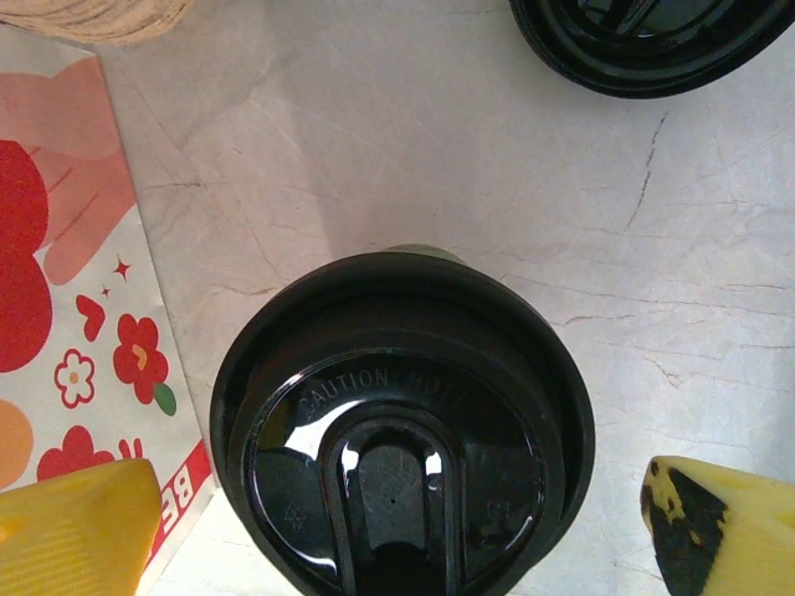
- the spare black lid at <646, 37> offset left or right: right: 8 cm
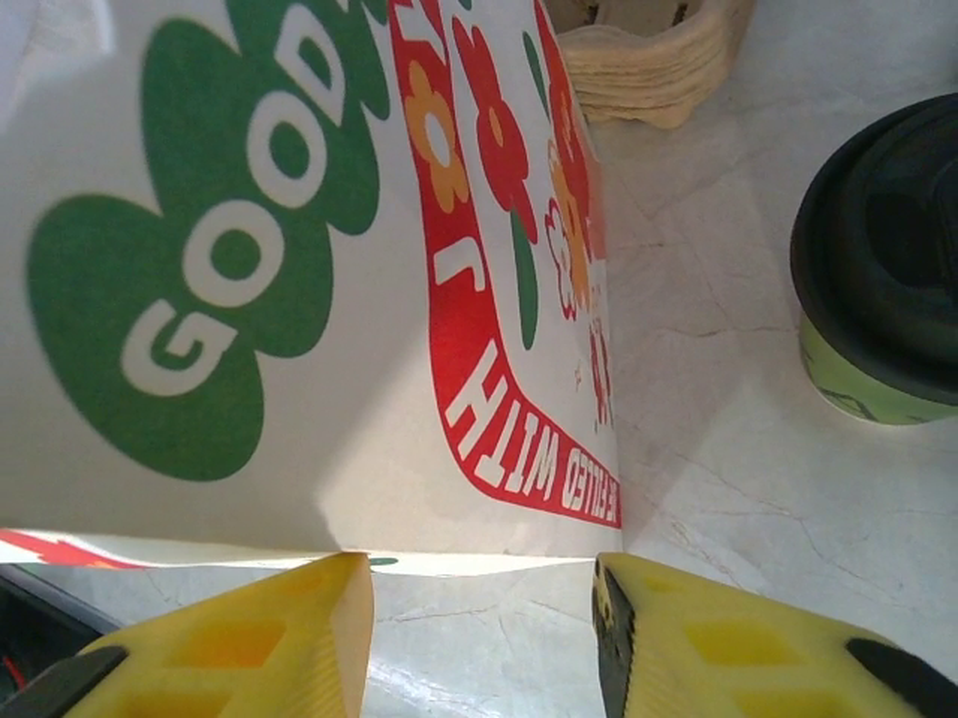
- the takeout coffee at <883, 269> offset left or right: right: 10 cm
